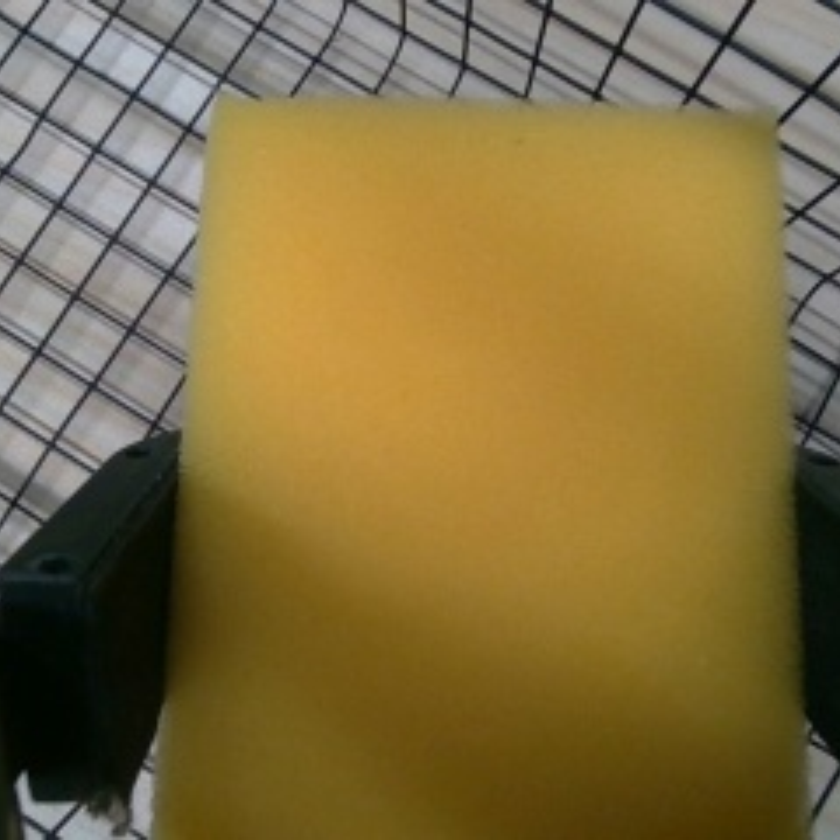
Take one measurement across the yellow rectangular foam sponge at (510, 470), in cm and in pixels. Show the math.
Real size: about 6.6 cm
Edges: (183, 470), (785, 470)
Apparent size = 785 - 183 = 602 px
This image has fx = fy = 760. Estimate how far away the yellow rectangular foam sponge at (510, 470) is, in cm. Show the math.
Distance = focal length * real size / apparent size = 760 * 6.6 / 602 = 8.3 cm
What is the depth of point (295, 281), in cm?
8.4
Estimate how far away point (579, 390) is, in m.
0.08
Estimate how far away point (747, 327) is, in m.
0.09
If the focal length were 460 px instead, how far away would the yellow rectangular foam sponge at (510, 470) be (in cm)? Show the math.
Distance = focal length * real size / apparent size = 460 * 6.6 / 602 = 5.0 cm
